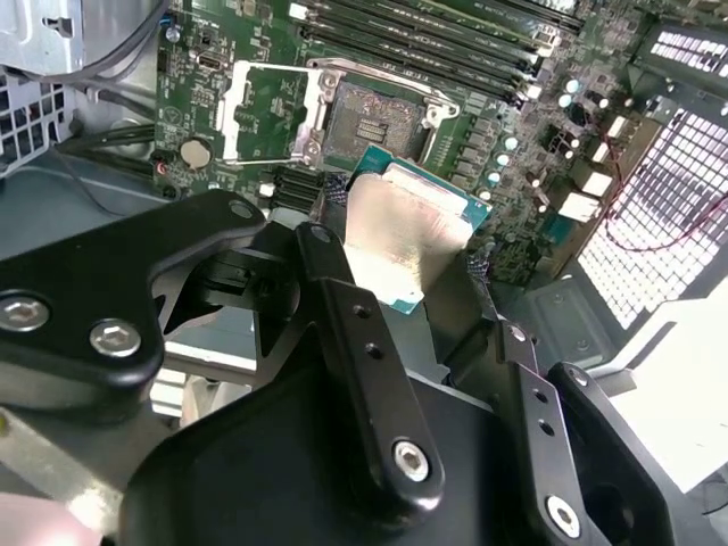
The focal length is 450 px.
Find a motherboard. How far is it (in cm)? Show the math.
Position in the image: (489, 91)
Opposite edges: (156, 142), (598, 142)
Size in pixels = 598 - 156 = 442 px
Physical size ≈ 30.2 cm
Distance from the camera = focal length · physical size / size in pixels = 450 · 30.2 / 442 = 30.7 cm
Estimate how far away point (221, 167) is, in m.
0.323
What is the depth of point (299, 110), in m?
0.299
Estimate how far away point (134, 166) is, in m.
0.339
